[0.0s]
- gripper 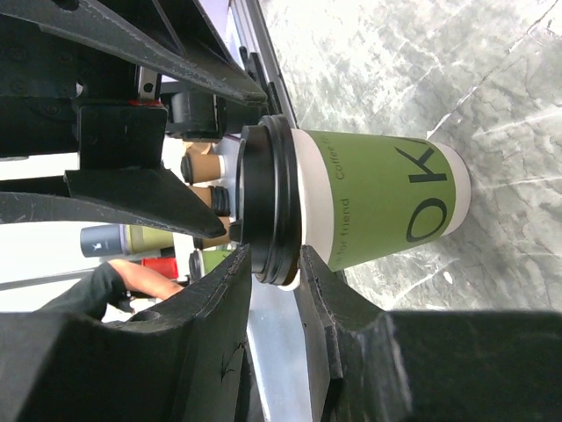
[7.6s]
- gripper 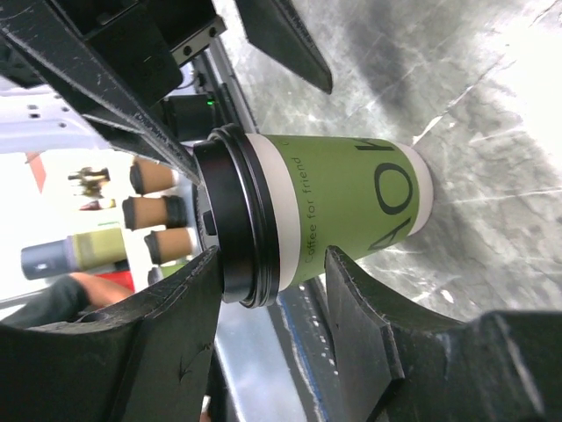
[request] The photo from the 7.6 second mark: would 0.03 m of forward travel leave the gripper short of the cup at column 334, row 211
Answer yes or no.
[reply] no
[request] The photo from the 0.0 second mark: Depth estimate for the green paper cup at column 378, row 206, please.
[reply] 0.159 m
